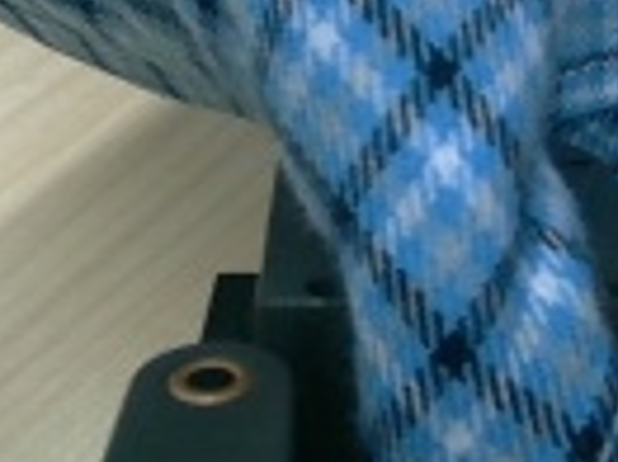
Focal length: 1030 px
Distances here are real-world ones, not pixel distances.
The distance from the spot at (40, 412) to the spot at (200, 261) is 48 millimetres.
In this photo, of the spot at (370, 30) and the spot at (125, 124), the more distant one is the spot at (125, 124).
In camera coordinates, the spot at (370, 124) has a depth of 66 millimetres.
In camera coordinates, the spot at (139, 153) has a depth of 256 millimetres.
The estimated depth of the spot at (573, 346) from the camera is 67 millimetres.
